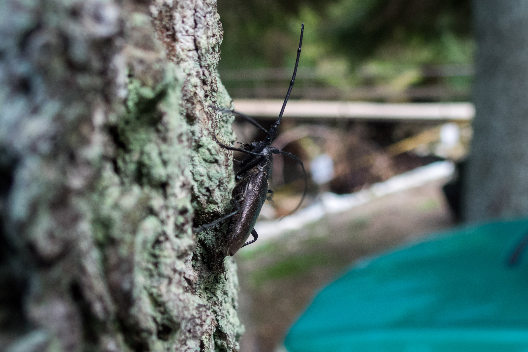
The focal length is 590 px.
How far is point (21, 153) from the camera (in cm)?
8.2
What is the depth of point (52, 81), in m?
0.083
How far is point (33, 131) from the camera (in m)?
0.082
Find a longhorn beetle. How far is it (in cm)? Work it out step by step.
Location: (252, 178)
Edge pixels: (228, 254), (303, 23)
Size in pixels = √((303 − 228)² + (254 − 23)²) = 243 px
True size ≈ 5.3 cm
Depth = focal length × true size / size in pixels = 590 × 5.3 / 243 = 12.9 cm
